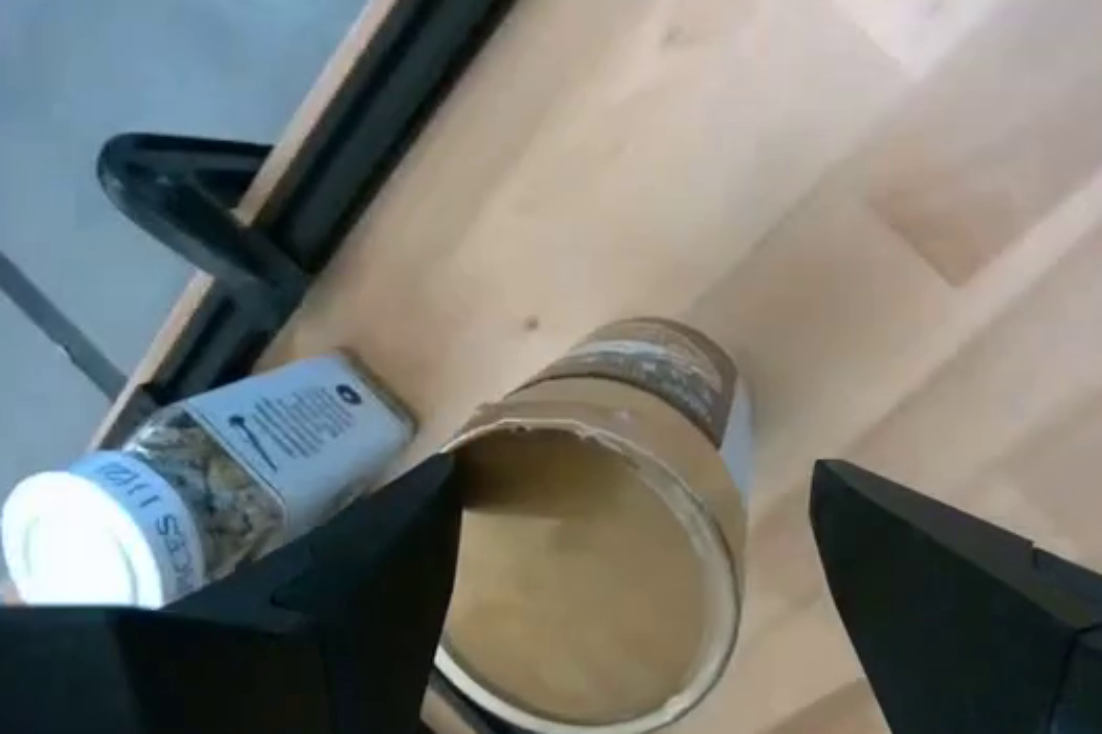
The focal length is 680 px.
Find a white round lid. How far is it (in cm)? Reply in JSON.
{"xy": [103, 548], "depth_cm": 14.2}
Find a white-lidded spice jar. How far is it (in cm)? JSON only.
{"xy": [137, 525], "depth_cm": 14.1}
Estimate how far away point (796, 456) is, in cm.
20.4
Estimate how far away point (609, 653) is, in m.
0.104
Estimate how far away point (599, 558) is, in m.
0.102
